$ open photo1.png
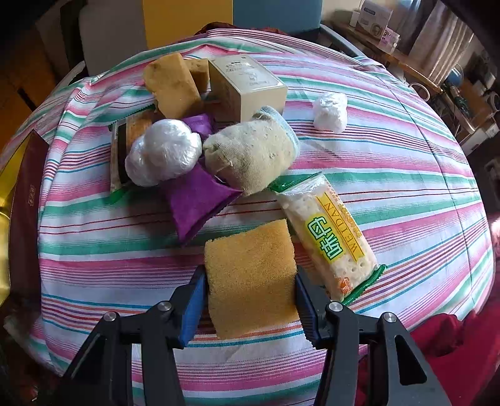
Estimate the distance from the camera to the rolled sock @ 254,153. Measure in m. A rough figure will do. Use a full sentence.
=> Looking through the camera, the rolled sock @ 254,153 is about 0.12 m away.
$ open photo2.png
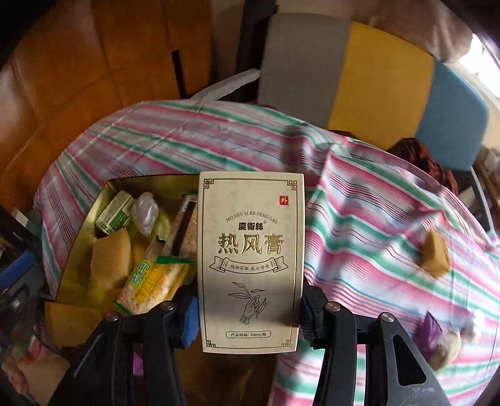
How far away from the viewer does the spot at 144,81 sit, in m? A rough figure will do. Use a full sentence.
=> The z-distance from the camera to the spot at 144,81 is 0.68 m.
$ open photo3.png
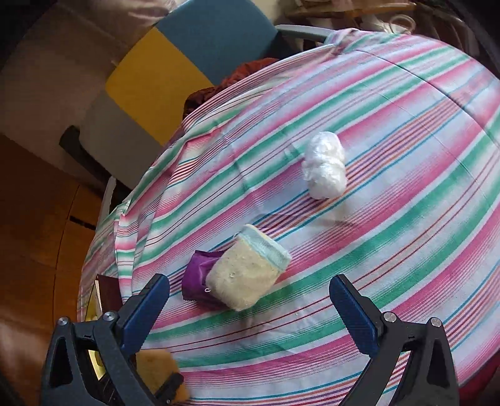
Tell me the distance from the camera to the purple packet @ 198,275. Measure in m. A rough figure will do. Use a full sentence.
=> From where the picture was taken, the purple packet @ 198,275 is about 0.19 m away.
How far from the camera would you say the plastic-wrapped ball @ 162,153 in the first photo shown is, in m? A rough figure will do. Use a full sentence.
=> The estimated depth of the plastic-wrapped ball @ 162,153 in the first photo shown from the camera is 0.11 m.
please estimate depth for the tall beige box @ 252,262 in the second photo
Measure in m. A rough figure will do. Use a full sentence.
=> Judging by eye, the tall beige box @ 252,262 in the second photo is 0.09 m from the camera.
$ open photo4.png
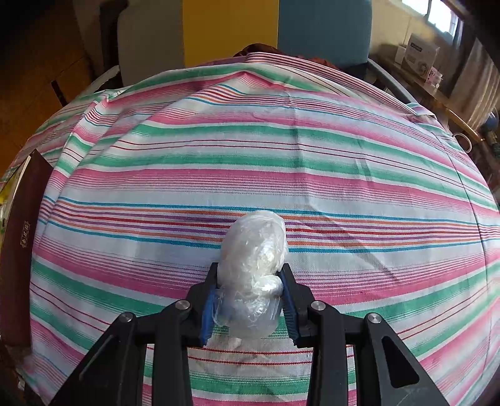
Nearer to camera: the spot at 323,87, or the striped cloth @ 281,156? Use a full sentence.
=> Of the spot at 323,87 and the striped cloth @ 281,156, the one in front from the camera's view is the striped cloth @ 281,156.
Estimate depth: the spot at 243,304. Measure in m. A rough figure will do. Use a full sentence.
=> In this image, the depth of the spot at 243,304 is roughly 0.09 m.
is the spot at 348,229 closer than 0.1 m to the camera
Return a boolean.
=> false
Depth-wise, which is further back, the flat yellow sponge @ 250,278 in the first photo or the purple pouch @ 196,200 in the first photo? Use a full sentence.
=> Of the flat yellow sponge @ 250,278 in the first photo and the purple pouch @ 196,200 in the first photo, the more remote from the camera is the purple pouch.
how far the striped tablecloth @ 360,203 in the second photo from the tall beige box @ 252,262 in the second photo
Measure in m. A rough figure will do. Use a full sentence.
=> The real-world distance between the striped tablecloth @ 360,203 in the second photo and the tall beige box @ 252,262 in the second photo is approximately 0.25 m.
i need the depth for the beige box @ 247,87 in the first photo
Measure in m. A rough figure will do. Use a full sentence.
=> The camera's distance to the beige box @ 247,87 in the first photo comes out to 0.15 m.
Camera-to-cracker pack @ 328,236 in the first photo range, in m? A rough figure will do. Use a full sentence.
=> The camera's distance to the cracker pack @ 328,236 in the first photo comes out to 0.13 m.
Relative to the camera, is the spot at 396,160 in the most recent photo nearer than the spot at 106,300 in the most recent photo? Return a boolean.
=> false
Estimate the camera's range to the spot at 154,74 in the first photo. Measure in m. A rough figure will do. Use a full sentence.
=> The photo places the spot at 154,74 in the first photo at a depth of 0.12 m.
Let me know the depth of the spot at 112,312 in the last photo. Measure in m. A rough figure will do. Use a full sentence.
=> The spot at 112,312 in the last photo sits 0.10 m from the camera.
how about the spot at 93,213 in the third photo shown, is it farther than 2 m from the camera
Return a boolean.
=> false
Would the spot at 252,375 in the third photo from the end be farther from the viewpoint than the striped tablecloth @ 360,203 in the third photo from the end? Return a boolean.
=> false
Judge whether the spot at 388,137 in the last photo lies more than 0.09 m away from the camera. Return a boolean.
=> true
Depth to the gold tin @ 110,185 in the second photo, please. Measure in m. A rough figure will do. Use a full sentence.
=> The z-distance from the camera to the gold tin @ 110,185 in the second photo is 0.24 m.
